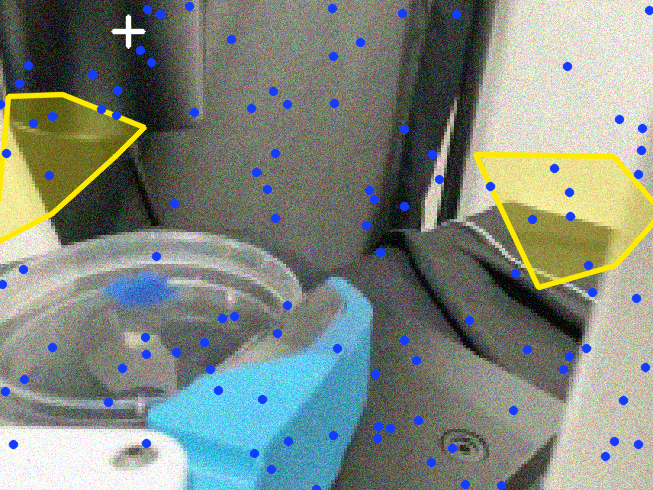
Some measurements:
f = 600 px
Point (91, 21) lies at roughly 122 mm from the camera.
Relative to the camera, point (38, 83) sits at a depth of 127 mm.
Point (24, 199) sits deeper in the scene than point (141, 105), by 126 mm.
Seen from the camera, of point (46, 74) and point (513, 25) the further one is point (513, 25).
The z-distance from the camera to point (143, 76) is 128 mm.
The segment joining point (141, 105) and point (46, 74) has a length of 19 mm.
